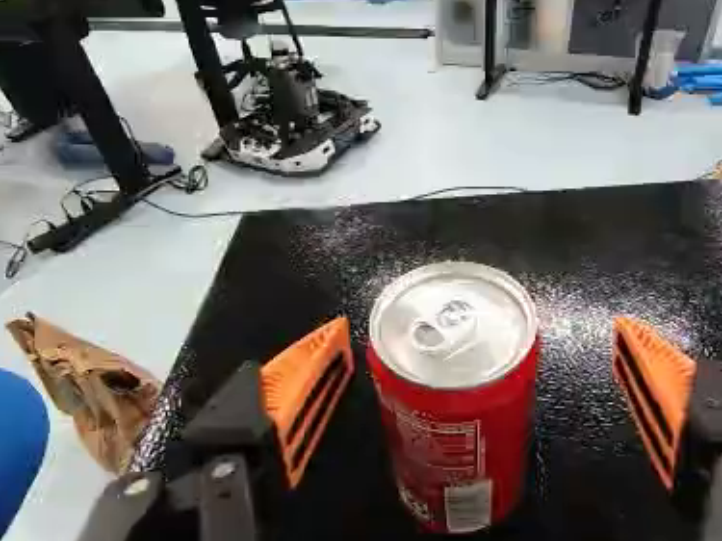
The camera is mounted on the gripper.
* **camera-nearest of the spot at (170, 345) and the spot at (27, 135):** The spot at (170, 345)
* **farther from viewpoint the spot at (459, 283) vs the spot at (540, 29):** The spot at (540, 29)
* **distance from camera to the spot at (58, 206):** 2.2 meters
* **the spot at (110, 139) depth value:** 1.9 meters
